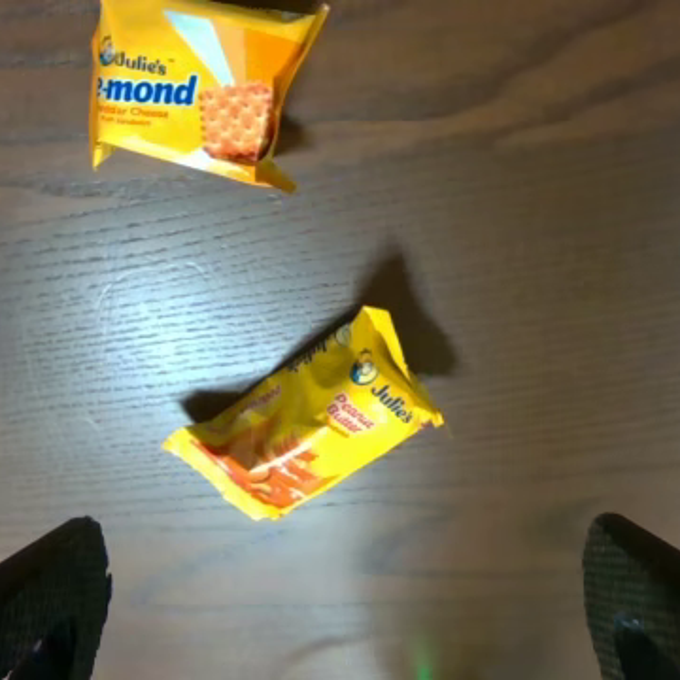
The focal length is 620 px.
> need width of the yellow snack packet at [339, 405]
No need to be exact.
52 millimeters
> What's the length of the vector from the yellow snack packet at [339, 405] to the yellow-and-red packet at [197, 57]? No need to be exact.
130 millimeters
